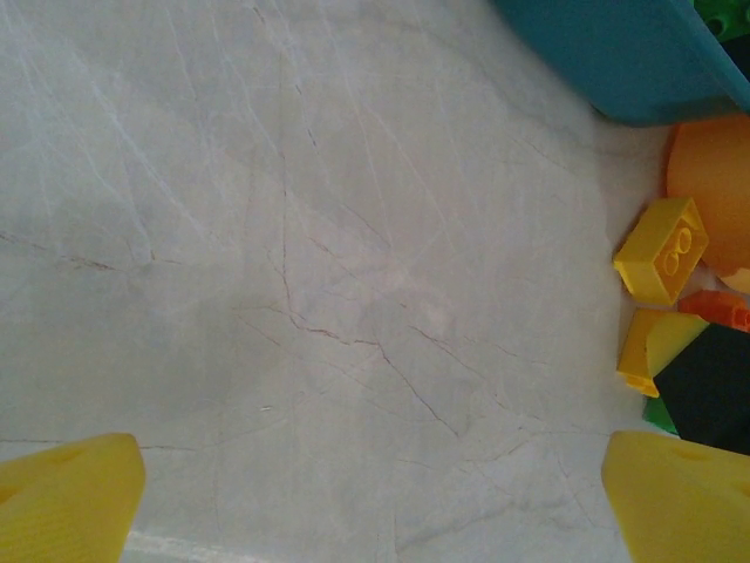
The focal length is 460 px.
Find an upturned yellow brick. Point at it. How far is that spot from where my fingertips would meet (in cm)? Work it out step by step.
Where the fingertips would meet: pixel (372, 457), depth: about 9.3 cm
Upturned yellow brick: pixel (662, 249), depth: about 22.9 cm
Forward = object depth - fingertip depth = 22.9 - 9.3 = 13.6 cm
Right of the fingertips: about 14.7 cm
Down from the fingertips: about -5.2 cm
Distance = sqrt(forward^2 + right^2 + down^2) = sqrt(13.6^2 + 14.7^2 + (-5.2)^2) = 20.7 cm
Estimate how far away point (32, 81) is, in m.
0.11
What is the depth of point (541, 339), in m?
0.22
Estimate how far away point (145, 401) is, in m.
0.13
